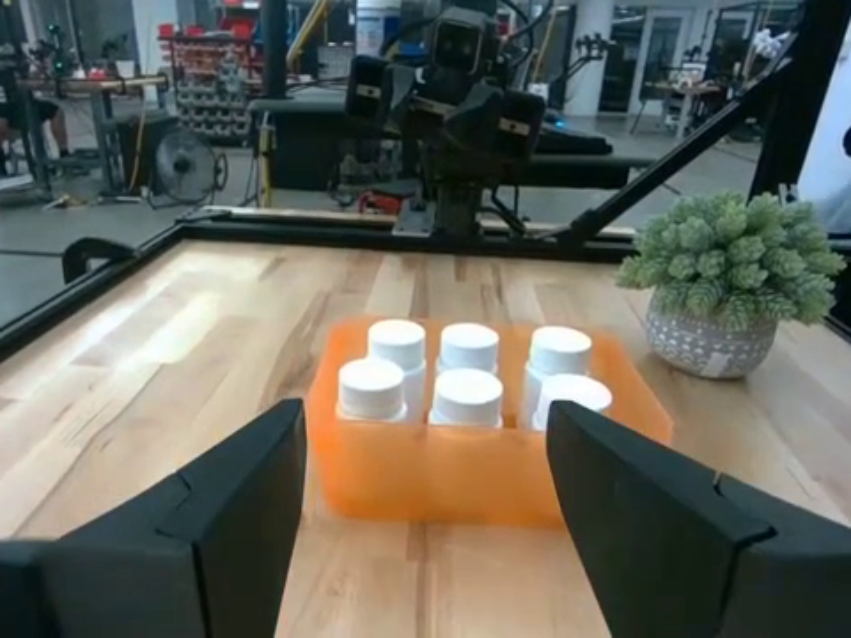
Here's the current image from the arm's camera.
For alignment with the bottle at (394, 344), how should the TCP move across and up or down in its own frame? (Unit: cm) Move the gripper 0.1 cm left and 7.2 cm down.
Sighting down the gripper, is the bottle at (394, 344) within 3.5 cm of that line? No.
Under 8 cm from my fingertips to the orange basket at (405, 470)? No.
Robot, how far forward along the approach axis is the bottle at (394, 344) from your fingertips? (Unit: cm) 21.9 cm in the pointing direction.
